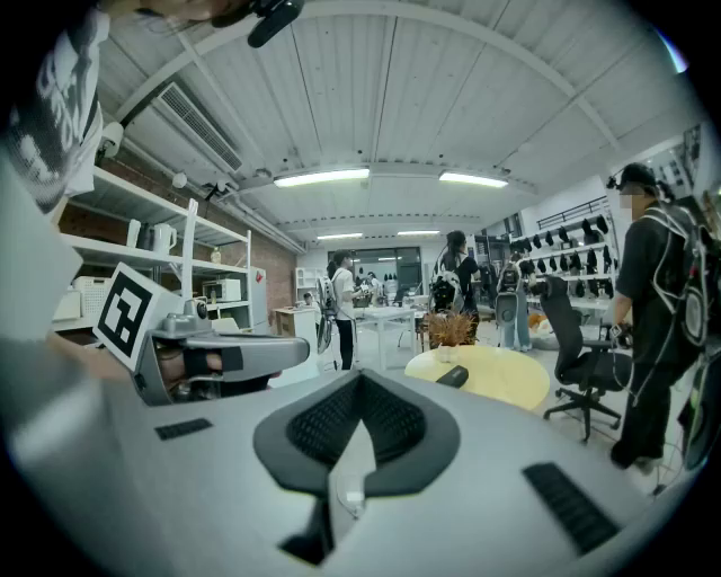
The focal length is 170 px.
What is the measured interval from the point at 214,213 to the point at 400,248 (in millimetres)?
4484

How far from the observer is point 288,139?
5.114ft

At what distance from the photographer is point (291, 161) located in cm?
197.5

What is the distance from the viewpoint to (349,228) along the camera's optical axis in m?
4.436

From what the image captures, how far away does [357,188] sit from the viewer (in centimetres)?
285.7

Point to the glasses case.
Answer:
(453,375)

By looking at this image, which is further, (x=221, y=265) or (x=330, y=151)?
(x=330, y=151)

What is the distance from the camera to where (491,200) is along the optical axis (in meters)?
3.082

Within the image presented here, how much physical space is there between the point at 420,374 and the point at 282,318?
3.609 metres

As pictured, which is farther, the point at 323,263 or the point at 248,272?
the point at 323,263

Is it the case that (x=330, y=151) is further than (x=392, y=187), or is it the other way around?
(x=392, y=187)

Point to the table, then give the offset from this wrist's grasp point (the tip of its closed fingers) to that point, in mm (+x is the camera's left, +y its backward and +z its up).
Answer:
(496, 381), offset (-499, -361, -298)

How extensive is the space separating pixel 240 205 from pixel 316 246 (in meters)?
2.641

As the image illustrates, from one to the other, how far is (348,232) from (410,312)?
317.4 centimetres

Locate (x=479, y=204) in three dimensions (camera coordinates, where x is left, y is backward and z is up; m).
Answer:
(-2.882, -3.393, 1.943)

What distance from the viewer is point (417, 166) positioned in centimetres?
216.9

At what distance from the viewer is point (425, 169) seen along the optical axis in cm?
216.7

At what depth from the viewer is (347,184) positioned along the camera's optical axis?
2689 millimetres

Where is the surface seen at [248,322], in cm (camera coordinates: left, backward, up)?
(151.7, -203.7, -51.8)
